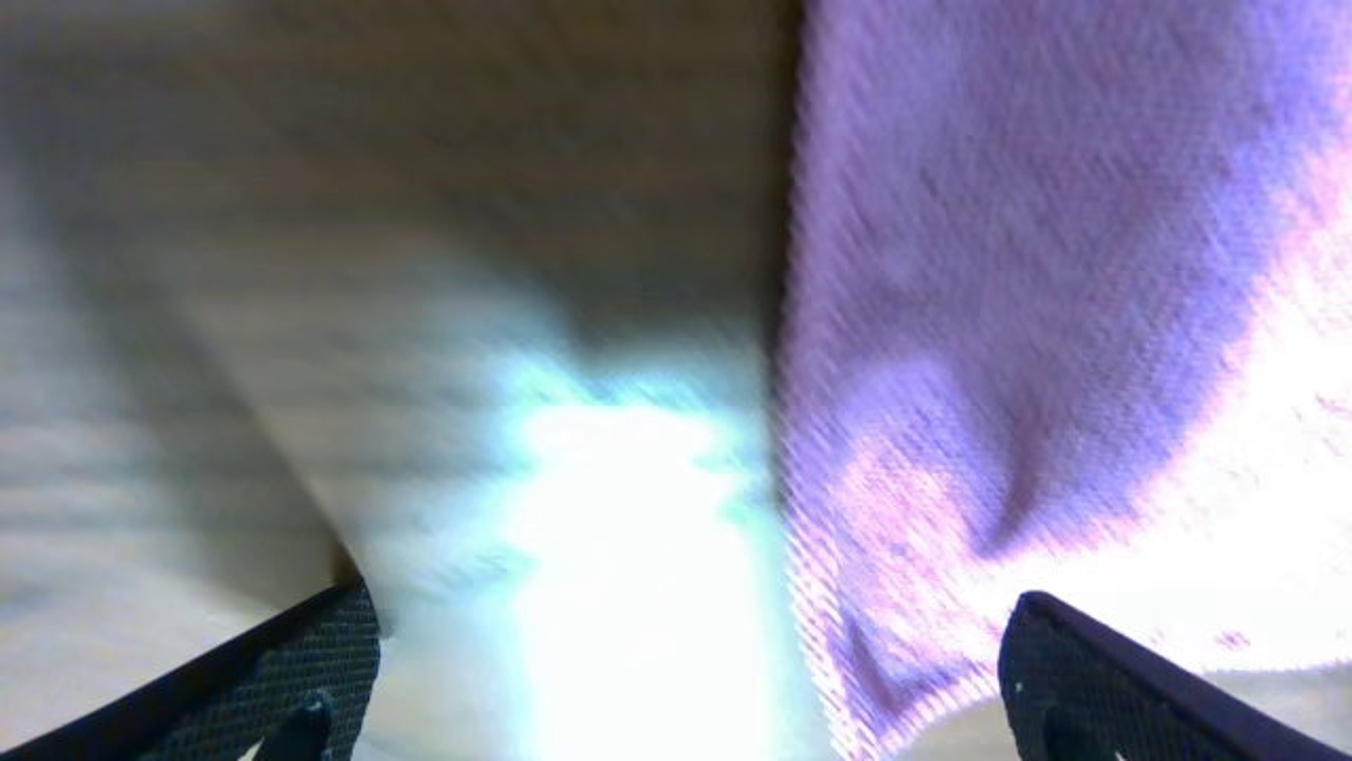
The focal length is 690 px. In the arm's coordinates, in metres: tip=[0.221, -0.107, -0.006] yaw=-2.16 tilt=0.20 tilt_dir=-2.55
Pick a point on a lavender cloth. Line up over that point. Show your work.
Lavender cloth: pixel (1067, 345)
Going straight down, the gripper lands at: (664, 579)
Offset right in the picture ≈ 0.052 m
Offset up in the picture ≈ 0.037 m
Picture right, in the arm's axes = (cos(yaw), sin(yaw)) = (cos(-2.16), sin(-2.16)) = (-0.556, -0.831)
Picture up, in the arm's axes = (-sin(yaw), cos(yaw)) = (0.831, -0.556)
Move = offset right × picture right + offset up × picture up = 0.052 × (-0.556, -0.831) + 0.037 × (0.831, -0.556) = (0.002, -0.064) m
Target = tip + move = (0.221, -0.107) + (0.002, -0.064) = (0.223, -0.171) m
Distance to move = √(0.002² + (-0.064)²) = 0.064 m
Lined up before moving (within 0.02 m)? 0.064 ≥ 0.02, so no
